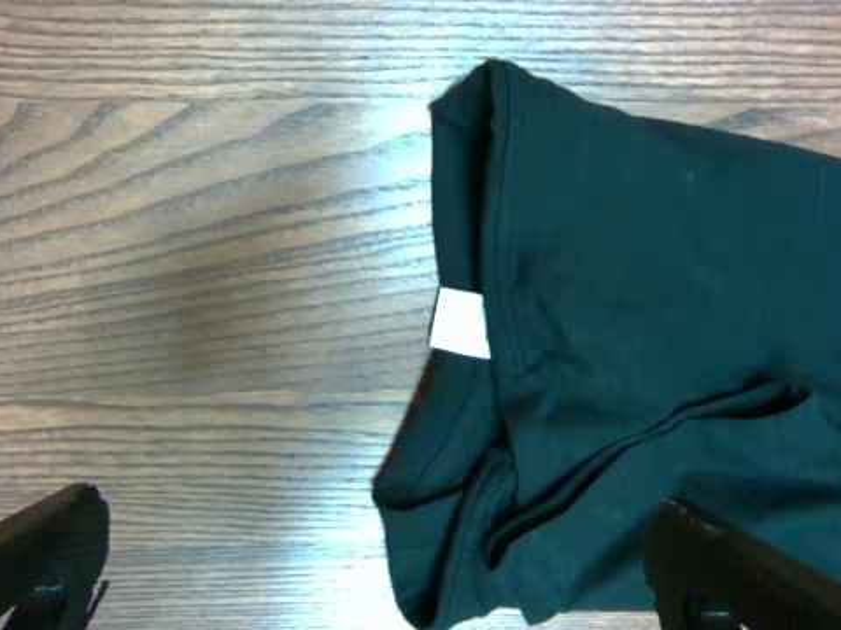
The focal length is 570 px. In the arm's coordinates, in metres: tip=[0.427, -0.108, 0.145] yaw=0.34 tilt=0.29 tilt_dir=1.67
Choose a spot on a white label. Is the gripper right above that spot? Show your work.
White label: pixel (458, 335)
Going straight down, the gripper lands at: (353, 334)
Error right in the image ≈ 0.044 m
Error up in the image ≈ 0.000 m
Image right, in the arm's axes = (cos(yaw), sin(yaw)) = (cos(0.34), sin(0.34)) = (0.943, 0.333)
Image up, in the arm's axes = (-sin(yaw), cos(yaw)) = (-0.333, 0.943)
Move = error right × image right + error up × image up = 0.044 × (0.943, 0.333) + 0.000 × (-0.333, 0.943) = (0.041, 0.015) m
Target = tip + move = (0.427, -0.108) + (0.041, 0.015) = (0.468, -0.093) m
Length of the move = √(0.041² + 0.015²) = 0.044 m
Lined up (within 0.02 m)? 0.044 ≥ 0.02, so no
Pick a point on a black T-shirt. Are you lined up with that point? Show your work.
Black T-shirt: pixel (699, 263)
Going straight down, the gripper lands at: (353, 334)
Error right in the image ≈ 0.148 m
Error up in the image ≈ 0.031 m
Image right, in the arm's axes = (cos(yaw), sin(yaw)) = (cos(0.34), sin(0.34)) = (0.943, 0.333)
Image up, in the arm's axes = (-sin(yaw), cos(yaw)) = (-0.333, 0.943)
Move = error right × image right + error up × image up = 0.148 × (0.943, 0.333) + 0.031 × (-0.333, 0.943) = (0.129, 0.079) m
Target = tip + move = (0.427, -0.108) + (0.129, 0.079) = (0.556, -0.029) m
Length of the move = √(0.129² + 0.079²) = 0.151 m
Lined up (within 0.02 m)? 0.151 ≥ 0.02, so no
